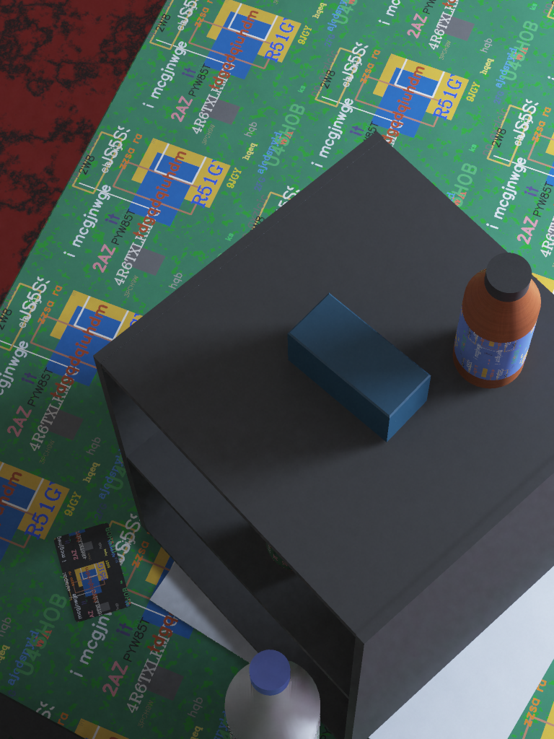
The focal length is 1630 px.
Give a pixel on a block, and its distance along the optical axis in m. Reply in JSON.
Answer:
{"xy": [358, 366], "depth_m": 1.136}

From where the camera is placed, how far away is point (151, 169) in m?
1.711

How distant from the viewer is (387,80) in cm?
175.2

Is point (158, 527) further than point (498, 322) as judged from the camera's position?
Yes

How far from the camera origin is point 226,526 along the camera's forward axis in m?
1.339

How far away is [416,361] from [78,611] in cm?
49.3

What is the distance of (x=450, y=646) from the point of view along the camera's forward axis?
55.79 inches

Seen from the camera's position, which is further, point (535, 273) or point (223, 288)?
point (535, 273)

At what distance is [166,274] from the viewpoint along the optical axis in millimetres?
1660

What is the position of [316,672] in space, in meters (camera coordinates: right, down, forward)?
(0.036, 0.275, 1.481)

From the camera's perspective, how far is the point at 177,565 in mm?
1533

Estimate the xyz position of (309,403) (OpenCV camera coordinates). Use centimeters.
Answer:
(2.3, 2.4, 117.7)

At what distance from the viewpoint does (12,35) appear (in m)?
2.593

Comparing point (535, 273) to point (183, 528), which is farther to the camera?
point (535, 273)

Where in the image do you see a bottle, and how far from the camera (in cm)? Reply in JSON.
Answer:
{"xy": [496, 322], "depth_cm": 109.0}

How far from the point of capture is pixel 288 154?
1716 millimetres

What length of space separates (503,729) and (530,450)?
406mm

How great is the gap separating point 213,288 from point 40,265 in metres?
0.494
